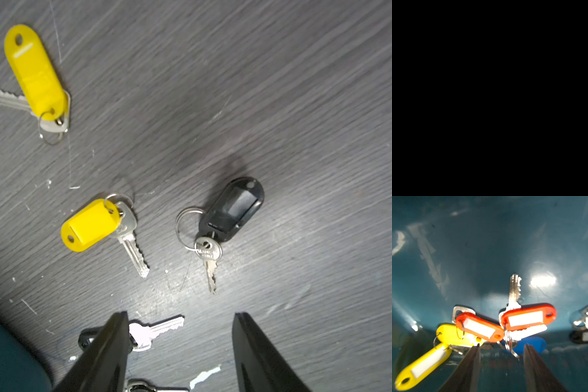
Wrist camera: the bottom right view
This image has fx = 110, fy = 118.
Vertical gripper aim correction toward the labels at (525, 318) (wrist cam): up
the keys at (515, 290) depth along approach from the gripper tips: 2.4 centimeters
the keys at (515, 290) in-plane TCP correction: 1.5 centimeters right; 4.5 centimeters up
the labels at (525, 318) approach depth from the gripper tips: 2.3 centimeters
